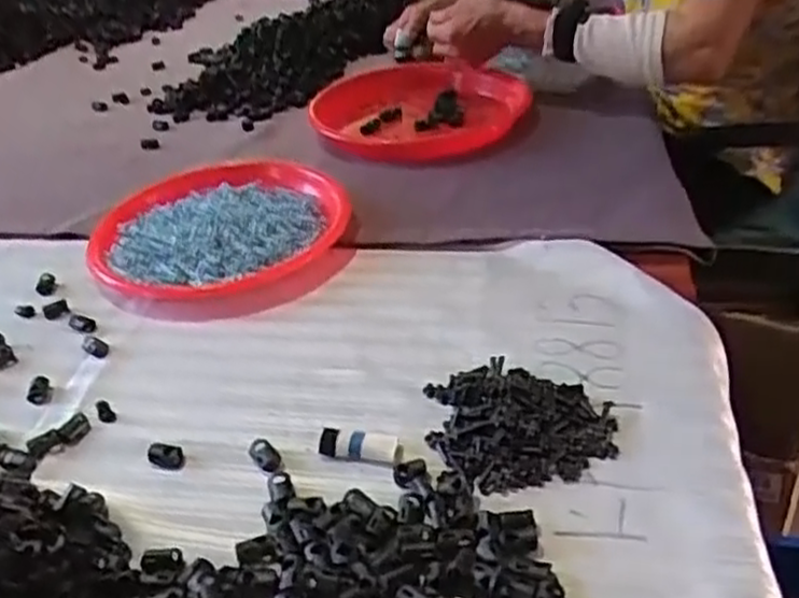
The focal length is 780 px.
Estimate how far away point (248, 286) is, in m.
0.641
